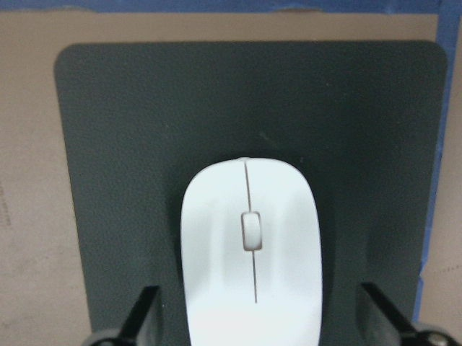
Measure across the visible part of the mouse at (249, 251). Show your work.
True size ≈ 5.8 cm
Endpoints: (181, 251), (320, 251)
Size in the image = 320 - 181 = 139 px
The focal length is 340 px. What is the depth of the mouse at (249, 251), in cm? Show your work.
Depth = focal length · true size / size in the image = 340 · 5.8 / 139 = 14.2 cm
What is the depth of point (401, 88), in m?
0.146
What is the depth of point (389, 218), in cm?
16.1
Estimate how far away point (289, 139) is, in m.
0.148
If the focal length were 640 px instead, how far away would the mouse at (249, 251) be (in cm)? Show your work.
Depth = focal length · true size / size in the image = 640 · 5.8 / 139 = 26.7 cm
